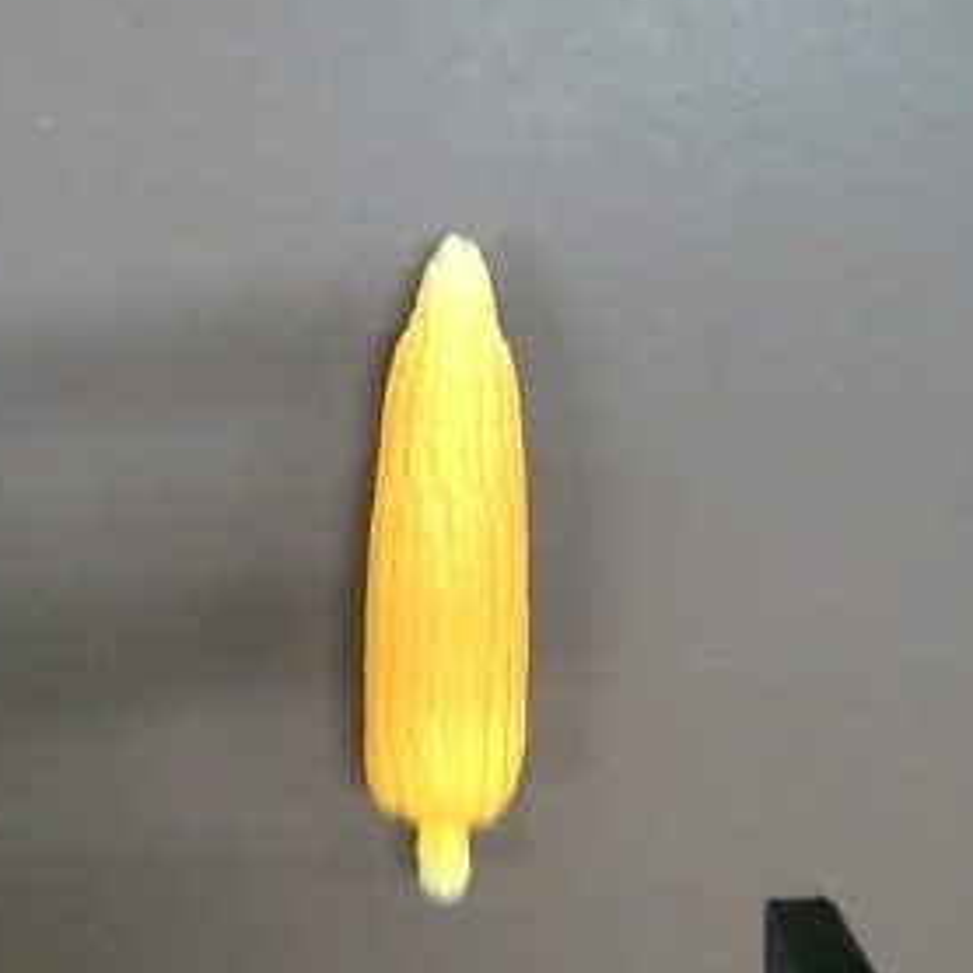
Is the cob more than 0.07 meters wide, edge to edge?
No

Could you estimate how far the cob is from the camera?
About 0.392 meters

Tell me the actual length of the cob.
About 0.206 meters

